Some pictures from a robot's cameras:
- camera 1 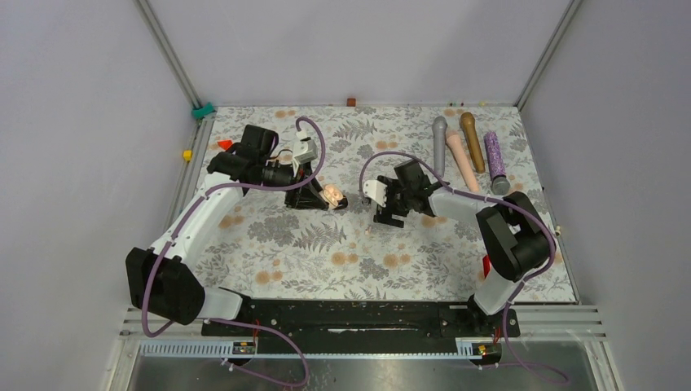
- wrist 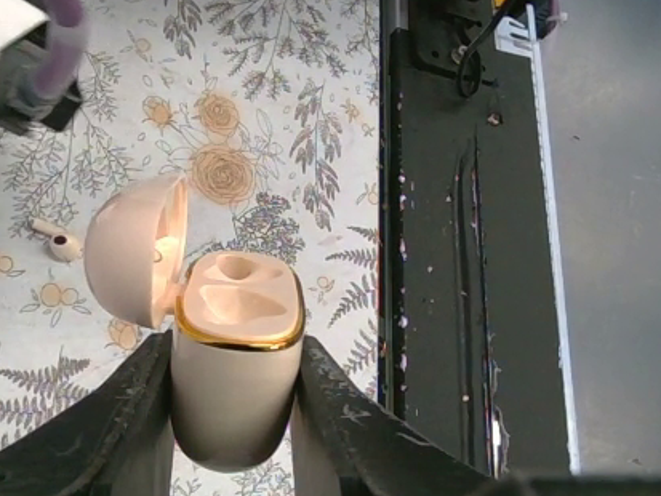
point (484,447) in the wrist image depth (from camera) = 44 cm
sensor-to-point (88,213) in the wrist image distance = 38 cm
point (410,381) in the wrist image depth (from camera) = 43 cm
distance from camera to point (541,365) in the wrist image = 47 cm
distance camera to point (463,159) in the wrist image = 51 cm
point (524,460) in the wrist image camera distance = 44 cm
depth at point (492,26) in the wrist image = 53 cm
